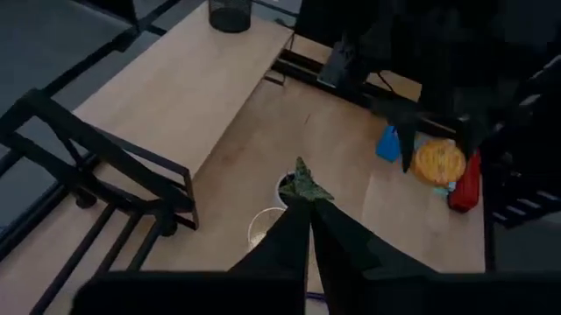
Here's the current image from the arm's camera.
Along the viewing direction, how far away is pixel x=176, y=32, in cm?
51.5

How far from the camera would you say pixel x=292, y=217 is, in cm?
8.4

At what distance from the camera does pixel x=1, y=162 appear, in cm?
33.7

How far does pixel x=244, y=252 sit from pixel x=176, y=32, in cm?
41.0

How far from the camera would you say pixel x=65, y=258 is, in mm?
416

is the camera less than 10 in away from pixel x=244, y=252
no

